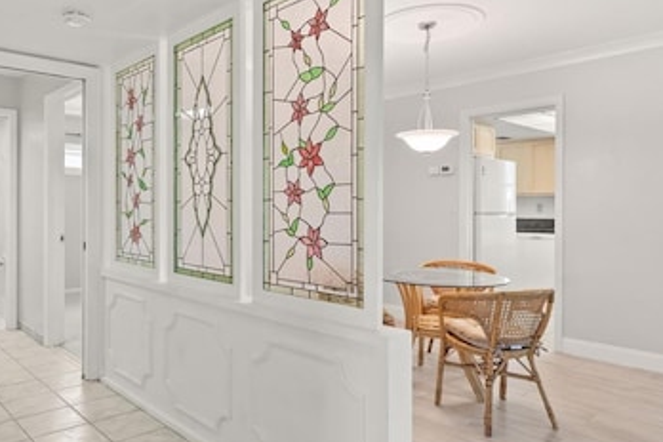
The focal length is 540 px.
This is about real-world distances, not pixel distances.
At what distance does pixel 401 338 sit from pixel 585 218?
132 inches

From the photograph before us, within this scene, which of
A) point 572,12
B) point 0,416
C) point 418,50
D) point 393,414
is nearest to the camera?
point 393,414

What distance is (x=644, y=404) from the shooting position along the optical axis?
12.5 ft

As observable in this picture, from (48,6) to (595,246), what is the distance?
4404mm

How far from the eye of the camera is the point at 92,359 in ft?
12.7

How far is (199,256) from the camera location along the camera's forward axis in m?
2.96

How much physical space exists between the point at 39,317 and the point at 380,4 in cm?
445

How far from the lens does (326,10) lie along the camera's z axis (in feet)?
7.31

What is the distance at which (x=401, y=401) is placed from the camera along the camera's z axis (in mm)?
2042

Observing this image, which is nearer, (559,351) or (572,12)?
(572,12)

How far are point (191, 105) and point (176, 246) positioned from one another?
84cm

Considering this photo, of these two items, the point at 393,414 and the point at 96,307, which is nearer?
the point at 393,414

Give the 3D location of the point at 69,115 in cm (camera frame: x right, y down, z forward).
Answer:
(-342, -138, 658)

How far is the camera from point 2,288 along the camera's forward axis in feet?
18.4

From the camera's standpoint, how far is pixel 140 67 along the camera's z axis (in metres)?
3.46

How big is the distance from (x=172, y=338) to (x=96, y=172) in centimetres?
156

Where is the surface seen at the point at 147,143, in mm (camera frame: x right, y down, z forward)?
(-1222, -510, 3404)

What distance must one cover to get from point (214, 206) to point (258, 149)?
0.50m

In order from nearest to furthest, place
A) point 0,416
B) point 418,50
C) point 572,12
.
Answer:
point 0,416, point 572,12, point 418,50

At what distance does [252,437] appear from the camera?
2.55 meters

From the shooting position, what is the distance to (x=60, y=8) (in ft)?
8.92

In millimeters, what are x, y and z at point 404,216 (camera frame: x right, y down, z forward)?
(763, -61, 6061)

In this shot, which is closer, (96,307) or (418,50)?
(96,307)
